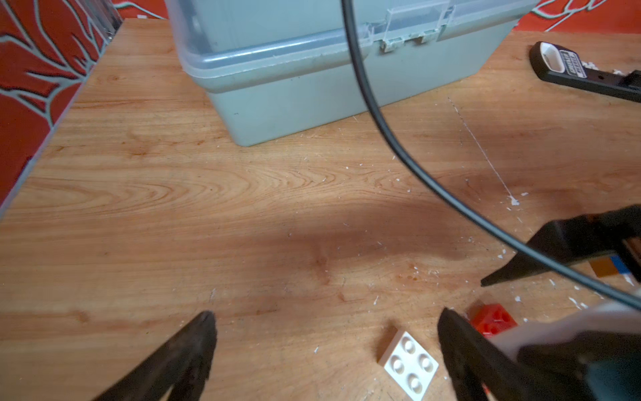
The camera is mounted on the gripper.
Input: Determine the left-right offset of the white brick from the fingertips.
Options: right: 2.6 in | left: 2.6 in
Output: right: 2.6 in
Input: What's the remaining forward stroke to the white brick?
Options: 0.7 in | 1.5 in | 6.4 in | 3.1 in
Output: 1.5 in
